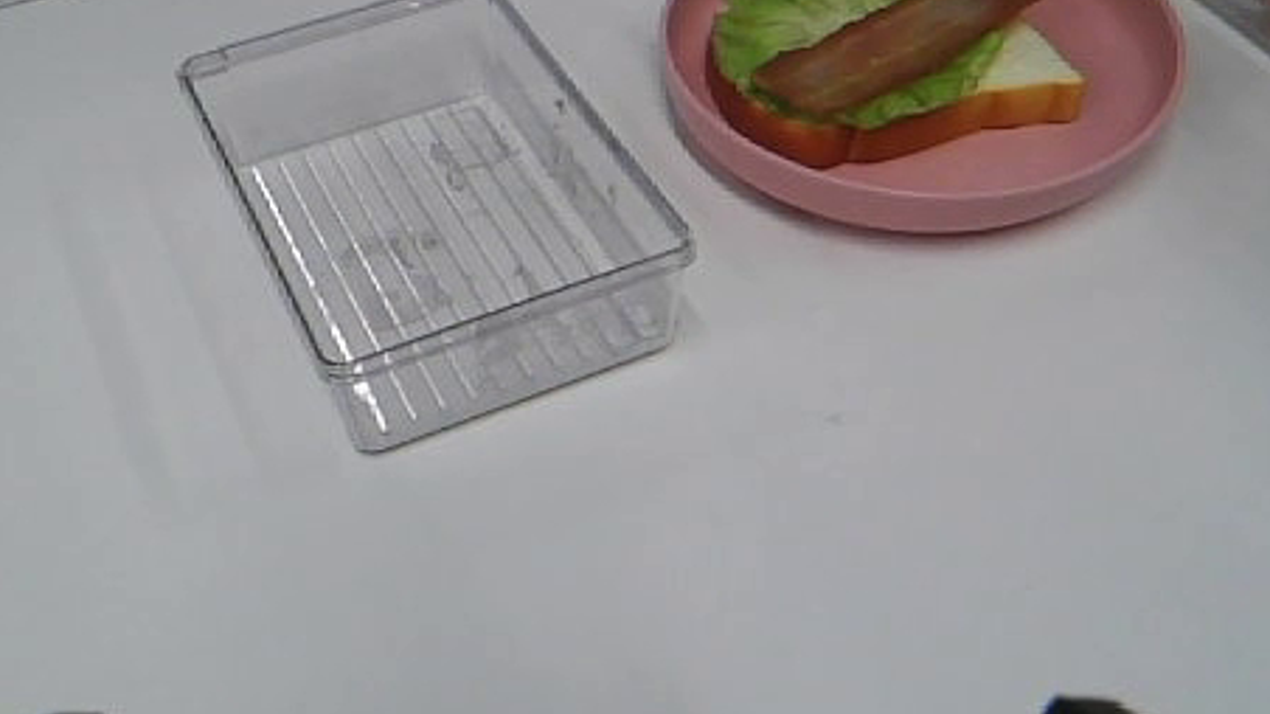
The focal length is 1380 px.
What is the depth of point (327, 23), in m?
0.554
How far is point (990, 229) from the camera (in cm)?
53.4
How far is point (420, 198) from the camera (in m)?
0.559
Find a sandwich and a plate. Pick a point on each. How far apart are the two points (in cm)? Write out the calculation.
Sandwich: pixel (866, 57), depth ≈ 55.6 cm
Plate: pixel (1102, 9), depth ≈ 59.4 cm
Offset across the image ≈ 11.2 cm
Depth offset = 59.4 − 55.6 = 3.8 cm
Total distance = √(offset across the image² + depth offset²) = √(11.2² + 3.8²) = 11.8 cm
